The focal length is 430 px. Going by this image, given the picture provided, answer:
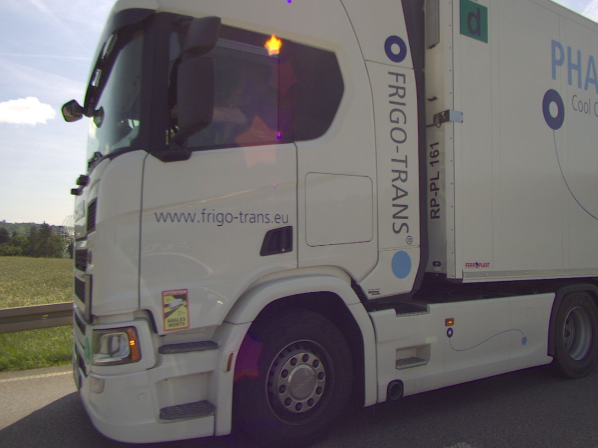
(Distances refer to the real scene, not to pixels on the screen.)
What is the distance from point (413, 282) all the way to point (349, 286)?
66cm

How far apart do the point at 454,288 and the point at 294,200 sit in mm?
1882

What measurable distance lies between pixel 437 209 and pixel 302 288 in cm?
155

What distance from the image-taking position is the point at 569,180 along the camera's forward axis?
5.04 meters

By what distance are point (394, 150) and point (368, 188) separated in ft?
1.58

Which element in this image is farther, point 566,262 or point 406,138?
point 566,262

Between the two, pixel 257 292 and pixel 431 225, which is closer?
pixel 257 292

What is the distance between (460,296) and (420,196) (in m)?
1.11

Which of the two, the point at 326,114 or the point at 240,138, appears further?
the point at 240,138

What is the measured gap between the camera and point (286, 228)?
318 cm

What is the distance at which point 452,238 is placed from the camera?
4.06 metres

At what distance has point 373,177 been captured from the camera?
354cm

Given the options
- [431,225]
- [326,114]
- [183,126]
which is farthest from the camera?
[183,126]

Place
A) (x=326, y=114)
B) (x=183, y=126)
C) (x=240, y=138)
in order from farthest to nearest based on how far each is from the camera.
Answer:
(x=183, y=126) > (x=240, y=138) > (x=326, y=114)

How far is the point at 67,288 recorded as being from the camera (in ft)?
45.2

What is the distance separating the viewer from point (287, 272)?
124 inches

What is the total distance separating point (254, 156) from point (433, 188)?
167cm

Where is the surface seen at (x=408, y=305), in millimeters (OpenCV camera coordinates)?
(923, 668, 3688)

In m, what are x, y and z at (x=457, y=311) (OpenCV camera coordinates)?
(1.45, 0.78, 4.02)

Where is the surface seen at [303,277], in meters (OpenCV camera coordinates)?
(0.03, 0.38, 3.21)

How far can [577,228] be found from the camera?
16.8 ft

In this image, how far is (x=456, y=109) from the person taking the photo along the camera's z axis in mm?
4246

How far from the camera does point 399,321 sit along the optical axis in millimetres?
3580
